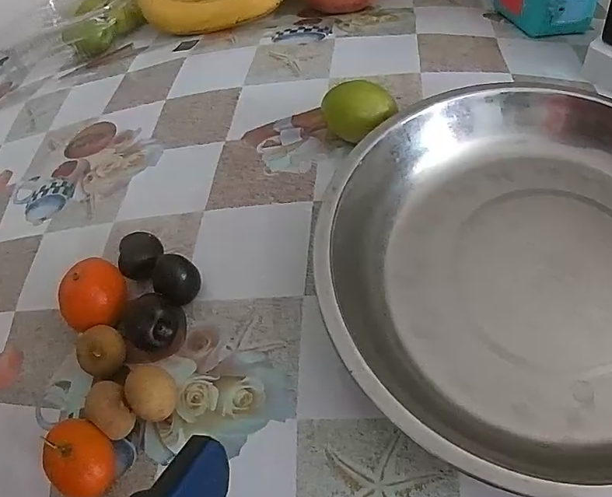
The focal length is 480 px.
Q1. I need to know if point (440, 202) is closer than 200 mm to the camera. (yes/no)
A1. no

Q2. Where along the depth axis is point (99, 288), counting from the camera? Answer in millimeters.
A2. 225 mm

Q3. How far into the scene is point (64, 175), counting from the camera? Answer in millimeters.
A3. 340 mm

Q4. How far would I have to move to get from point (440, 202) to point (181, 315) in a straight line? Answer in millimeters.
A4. 145 mm

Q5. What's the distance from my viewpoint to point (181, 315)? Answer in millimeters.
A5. 230 mm

